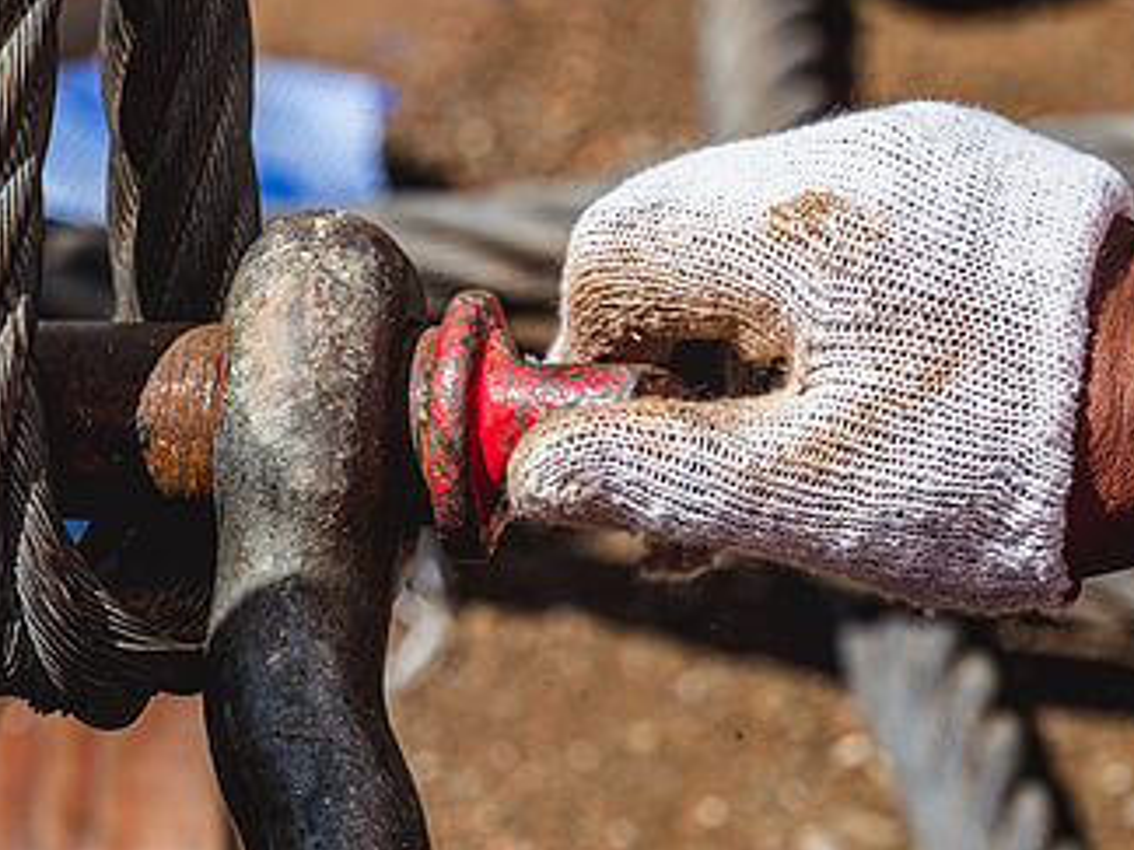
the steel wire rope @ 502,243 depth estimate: 112 cm
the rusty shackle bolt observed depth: 77 cm
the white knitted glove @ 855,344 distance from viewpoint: 79 cm
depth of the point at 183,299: 79 cm
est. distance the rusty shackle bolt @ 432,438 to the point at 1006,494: 13 cm
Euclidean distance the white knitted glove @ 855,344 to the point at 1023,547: 6 cm
